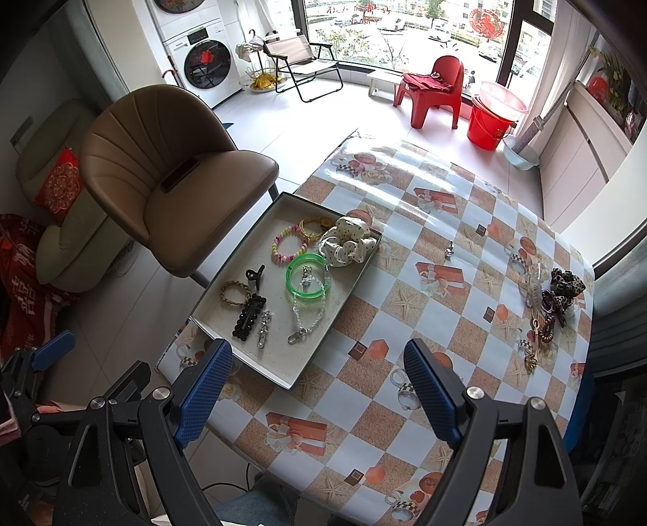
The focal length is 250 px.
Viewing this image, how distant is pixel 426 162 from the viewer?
50.9cm

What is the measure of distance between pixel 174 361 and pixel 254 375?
0.513 ft

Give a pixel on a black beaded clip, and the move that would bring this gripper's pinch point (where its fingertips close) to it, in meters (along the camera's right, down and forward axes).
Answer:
[248, 312], offset (-0.114, 0.024, 0.269)

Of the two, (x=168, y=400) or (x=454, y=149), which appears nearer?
(x=168, y=400)

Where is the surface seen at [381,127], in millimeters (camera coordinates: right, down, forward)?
(444, -1022, 1443)

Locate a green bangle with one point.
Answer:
(307,278)

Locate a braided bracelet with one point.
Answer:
[234, 291]

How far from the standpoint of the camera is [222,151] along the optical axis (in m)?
0.795

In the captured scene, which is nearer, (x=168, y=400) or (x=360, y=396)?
(x=168, y=400)

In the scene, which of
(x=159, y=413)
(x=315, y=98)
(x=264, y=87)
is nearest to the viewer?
(x=159, y=413)

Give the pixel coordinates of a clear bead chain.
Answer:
(309, 313)

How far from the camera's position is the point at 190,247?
630 mm

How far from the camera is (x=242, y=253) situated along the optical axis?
439 millimetres

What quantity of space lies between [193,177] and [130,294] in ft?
2.721

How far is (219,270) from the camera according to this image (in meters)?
0.409

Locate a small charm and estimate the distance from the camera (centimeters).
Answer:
(449, 250), 42.2 centimeters

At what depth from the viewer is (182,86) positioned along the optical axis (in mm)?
1388

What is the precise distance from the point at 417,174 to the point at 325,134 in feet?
3.890

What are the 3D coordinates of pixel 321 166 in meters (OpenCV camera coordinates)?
(0.010, -0.254, 0.536)

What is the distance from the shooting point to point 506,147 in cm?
121.2

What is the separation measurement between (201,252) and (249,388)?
1.434ft

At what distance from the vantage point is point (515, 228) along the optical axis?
42.1 cm

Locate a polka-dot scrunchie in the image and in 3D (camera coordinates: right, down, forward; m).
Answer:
(349,242), at (0.053, -0.055, 0.401)
